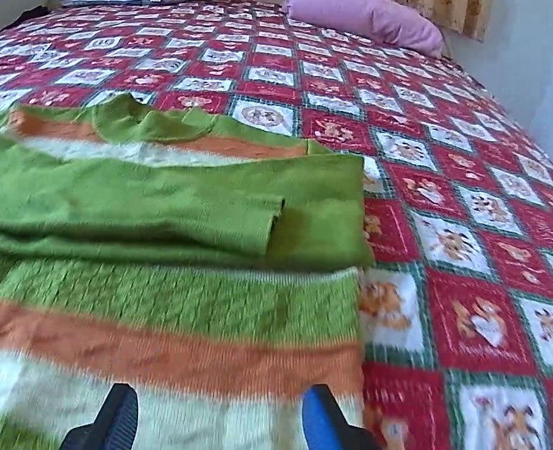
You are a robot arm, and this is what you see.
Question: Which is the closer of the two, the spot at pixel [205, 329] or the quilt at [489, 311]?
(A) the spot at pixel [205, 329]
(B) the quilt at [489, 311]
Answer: A

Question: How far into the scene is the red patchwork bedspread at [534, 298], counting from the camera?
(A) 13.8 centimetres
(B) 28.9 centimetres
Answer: B

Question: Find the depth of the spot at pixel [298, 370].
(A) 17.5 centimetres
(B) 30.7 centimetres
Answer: A

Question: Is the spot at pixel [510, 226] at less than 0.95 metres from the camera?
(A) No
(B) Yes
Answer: B

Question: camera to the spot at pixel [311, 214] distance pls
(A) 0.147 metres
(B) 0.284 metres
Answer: B

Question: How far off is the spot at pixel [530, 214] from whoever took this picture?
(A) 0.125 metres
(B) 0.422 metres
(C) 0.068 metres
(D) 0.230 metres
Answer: B

